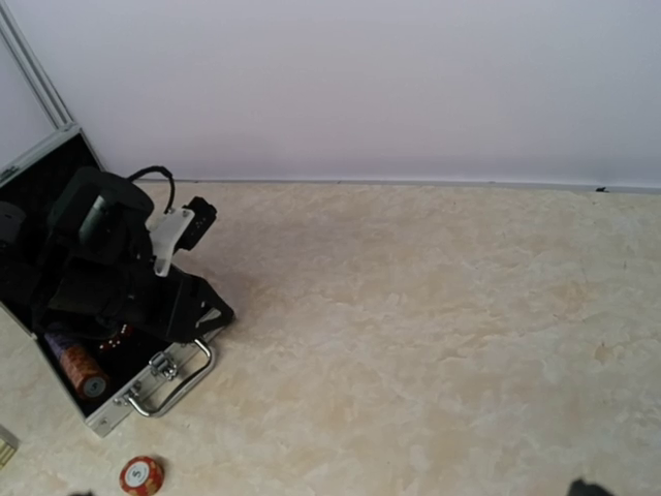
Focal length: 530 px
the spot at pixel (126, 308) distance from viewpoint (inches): 18.2
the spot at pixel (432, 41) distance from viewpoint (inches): 22.8
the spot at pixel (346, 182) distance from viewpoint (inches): 29.8
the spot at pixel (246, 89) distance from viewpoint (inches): 29.4
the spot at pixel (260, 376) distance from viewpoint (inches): 21.0
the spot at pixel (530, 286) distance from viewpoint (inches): 20.3
